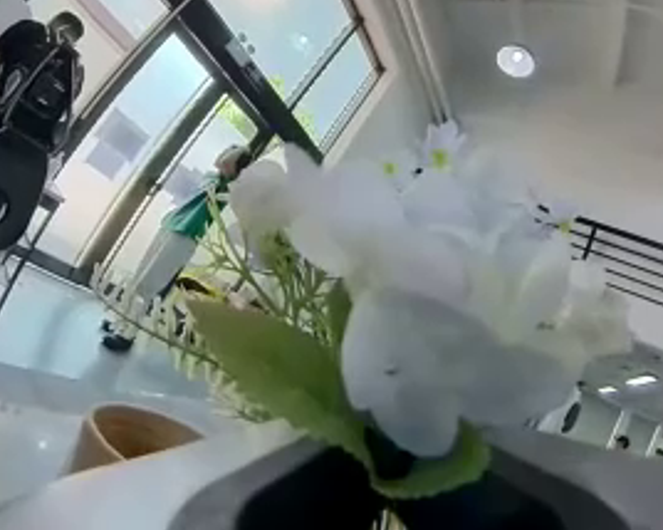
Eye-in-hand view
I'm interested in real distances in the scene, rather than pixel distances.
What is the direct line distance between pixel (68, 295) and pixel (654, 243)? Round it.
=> 20 ft
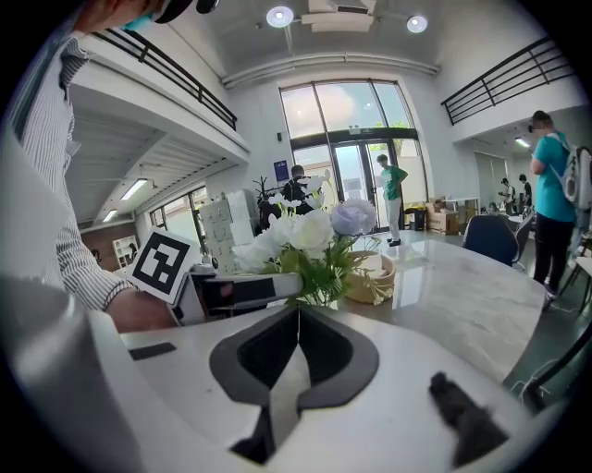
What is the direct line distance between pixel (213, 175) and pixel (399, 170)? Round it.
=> 14 ft
